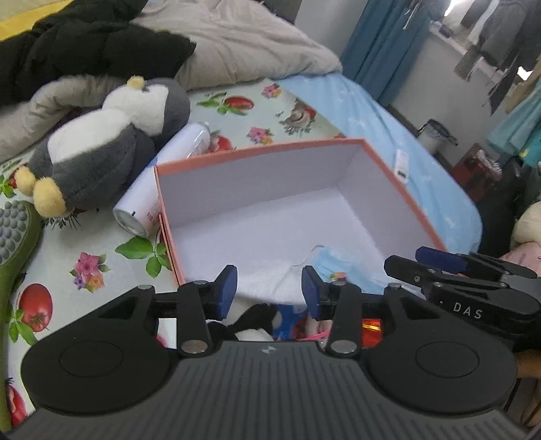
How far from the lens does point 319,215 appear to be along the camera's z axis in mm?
407

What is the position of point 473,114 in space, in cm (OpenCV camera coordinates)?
(165.8, -79.6, 144.1)

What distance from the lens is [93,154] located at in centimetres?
24.6

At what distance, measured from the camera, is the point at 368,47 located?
181.7 centimetres

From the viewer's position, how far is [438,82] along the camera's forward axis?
1.580 meters

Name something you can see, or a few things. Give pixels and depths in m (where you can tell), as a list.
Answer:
- box [264,159]: 0.309 m
- white spray can [138,202]: 0.282 m
- fruit-and-flower print cloth [78,271]: 0.258 m
- white knitted cloth [264,281]
- green massage brush [17,234]

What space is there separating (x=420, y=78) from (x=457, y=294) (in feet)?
7.606

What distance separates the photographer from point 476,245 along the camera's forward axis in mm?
595

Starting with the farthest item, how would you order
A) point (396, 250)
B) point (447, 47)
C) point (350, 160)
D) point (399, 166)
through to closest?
point (447, 47) → point (399, 166) → point (350, 160) → point (396, 250)

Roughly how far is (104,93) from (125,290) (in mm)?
373

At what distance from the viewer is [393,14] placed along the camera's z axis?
56.41 inches

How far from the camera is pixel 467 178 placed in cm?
124.4

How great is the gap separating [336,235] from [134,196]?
30.1 cm

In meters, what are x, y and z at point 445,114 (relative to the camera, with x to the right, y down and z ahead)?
(1.496, -0.830, 1.667)

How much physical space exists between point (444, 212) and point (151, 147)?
2.082 ft

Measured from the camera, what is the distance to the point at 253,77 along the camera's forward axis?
1.954ft

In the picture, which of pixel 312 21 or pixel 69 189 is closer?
pixel 69 189

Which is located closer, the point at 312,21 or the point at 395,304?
the point at 395,304
